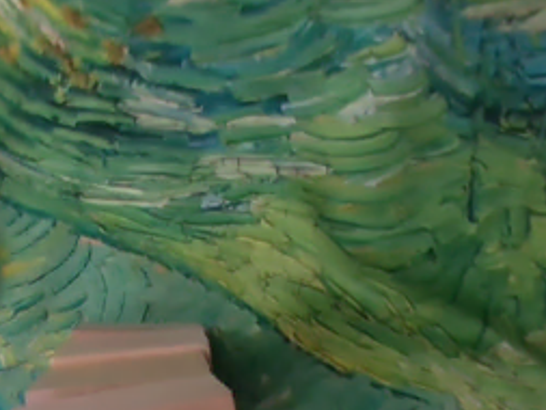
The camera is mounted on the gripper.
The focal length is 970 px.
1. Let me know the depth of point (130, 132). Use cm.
Around 47.7 cm.
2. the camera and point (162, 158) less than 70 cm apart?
Yes.
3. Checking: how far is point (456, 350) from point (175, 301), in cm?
Around 13.8 cm.
